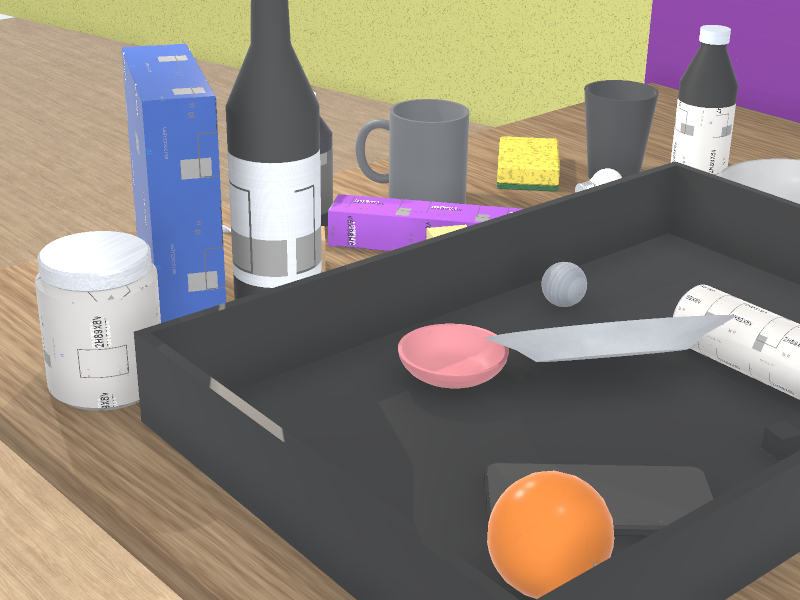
(1) How far is the sponge at (528, 164) from me, looking through this camera, in cm? Tell me briefly.
Solution: Close to 139 cm.
(2) If I'm looking through this camera, how far away is the mug at (422, 150), in cm? Tell me briefly.
Solution: Roughly 129 cm.
(3) From the camera, how far is the ball at (564, 284), in cm? Tell me briefly.
Solution: Roughly 110 cm from the viewpoint.
(4) Which object lies further away from the lens, the spot at (452, 190) or the jar at (95, 316)? Tell me briefly.
Solution: It would be the spot at (452, 190).
(5) Measure the straight-line distance from the spot at (699, 67) to the jar at (95, 316). Measure in cm. Tell me briefly.
Solution: ~69 cm
(6) Assess if the spot at (443, 198) is at a larger distance from the camera than the spot at (441, 486).
Solution: yes
